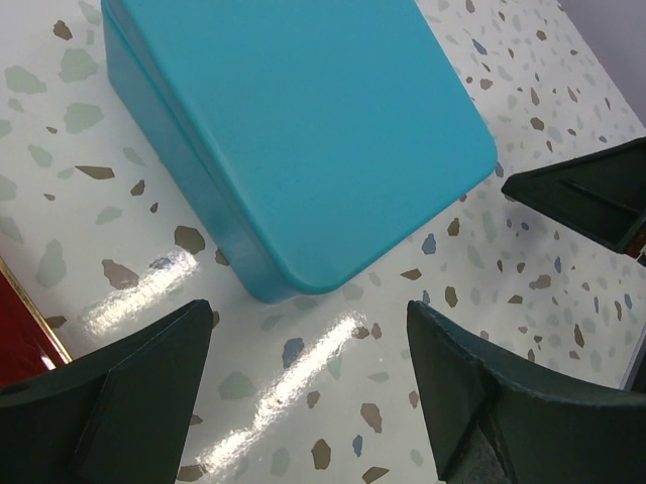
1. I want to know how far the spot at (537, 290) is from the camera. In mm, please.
about 341 mm
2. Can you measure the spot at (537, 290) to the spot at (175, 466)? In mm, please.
about 322 mm
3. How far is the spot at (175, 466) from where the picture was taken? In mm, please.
about 112 mm
